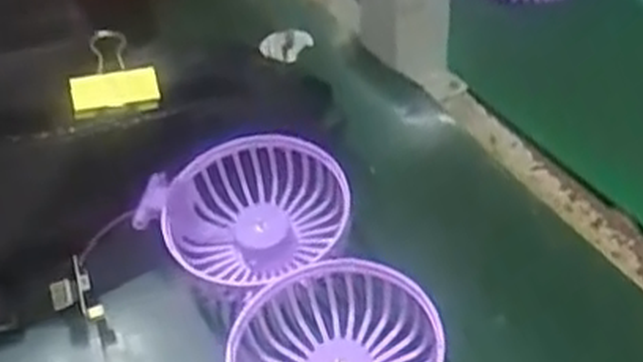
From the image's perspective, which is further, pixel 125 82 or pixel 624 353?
pixel 125 82

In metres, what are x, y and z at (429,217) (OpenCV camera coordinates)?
(0.057, 0.019, 0.464)

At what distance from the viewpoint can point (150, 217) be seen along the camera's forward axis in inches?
17.15

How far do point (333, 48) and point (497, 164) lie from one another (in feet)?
0.47

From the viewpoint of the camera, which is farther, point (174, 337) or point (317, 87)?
point (317, 87)

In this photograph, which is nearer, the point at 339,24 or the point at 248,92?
the point at 248,92

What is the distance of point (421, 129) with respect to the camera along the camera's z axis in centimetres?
50.5

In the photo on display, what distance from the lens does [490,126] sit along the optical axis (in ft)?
1.64

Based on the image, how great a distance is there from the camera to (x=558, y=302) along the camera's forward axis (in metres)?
0.41

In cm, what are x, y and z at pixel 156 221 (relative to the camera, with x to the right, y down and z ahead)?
(-8.0, 2.0, 43.7)

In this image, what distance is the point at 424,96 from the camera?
0.52m

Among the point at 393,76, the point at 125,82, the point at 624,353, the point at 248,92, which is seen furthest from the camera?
the point at 393,76

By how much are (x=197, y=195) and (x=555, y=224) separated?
180 mm

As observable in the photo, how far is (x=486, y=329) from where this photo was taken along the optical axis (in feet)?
1.34

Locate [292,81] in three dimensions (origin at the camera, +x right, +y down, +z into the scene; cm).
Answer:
(-1.5, -5.3, 47.1)

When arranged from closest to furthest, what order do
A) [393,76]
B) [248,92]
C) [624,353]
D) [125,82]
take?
1. [624,353]
2. [125,82]
3. [248,92]
4. [393,76]

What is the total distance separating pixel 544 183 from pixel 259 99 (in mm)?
157

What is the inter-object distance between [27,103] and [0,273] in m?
0.08

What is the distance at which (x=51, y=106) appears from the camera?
0.44 meters

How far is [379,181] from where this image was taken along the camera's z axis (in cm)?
48.5

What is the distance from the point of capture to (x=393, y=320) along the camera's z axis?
401 mm

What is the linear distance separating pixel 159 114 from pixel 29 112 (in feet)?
0.21

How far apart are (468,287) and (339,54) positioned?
19.3cm
